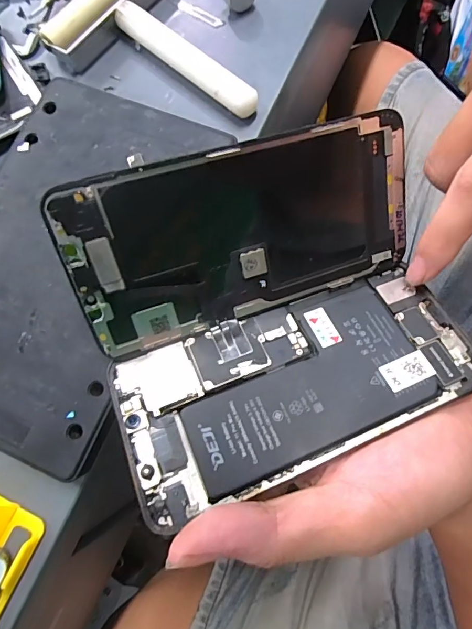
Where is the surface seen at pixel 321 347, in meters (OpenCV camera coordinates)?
(0.039, 0.015, 0.182)

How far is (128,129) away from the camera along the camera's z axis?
21.1 centimetres

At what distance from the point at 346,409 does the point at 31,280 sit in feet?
0.52

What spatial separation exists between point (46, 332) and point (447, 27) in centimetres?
83.3

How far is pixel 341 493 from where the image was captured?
147mm

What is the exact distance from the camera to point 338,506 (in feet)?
0.47

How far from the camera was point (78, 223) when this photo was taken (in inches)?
5.86

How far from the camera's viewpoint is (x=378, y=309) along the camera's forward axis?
0.631ft

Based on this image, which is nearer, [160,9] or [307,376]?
[307,376]

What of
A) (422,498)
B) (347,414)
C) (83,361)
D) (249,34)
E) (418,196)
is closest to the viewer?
(422,498)

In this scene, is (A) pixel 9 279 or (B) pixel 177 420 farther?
(A) pixel 9 279

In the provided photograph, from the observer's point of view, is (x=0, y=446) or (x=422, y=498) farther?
(x=0, y=446)

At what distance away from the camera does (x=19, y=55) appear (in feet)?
0.80

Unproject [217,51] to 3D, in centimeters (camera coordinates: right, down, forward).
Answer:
(-1.0, -15.1, 23.1)

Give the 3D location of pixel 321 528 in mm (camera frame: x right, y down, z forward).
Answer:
(30, 74, 139)

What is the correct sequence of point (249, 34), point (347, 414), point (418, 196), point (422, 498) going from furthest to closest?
point (418, 196), point (249, 34), point (347, 414), point (422, 498)

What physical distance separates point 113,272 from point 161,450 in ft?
0.24

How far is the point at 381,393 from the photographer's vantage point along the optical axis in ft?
0.56

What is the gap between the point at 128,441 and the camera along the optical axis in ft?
0.53

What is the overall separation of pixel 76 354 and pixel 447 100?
0.47 m

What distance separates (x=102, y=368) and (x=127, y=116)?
12.9 centimetres

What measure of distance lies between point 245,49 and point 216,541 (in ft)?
0.81

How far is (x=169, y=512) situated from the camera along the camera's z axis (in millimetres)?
152
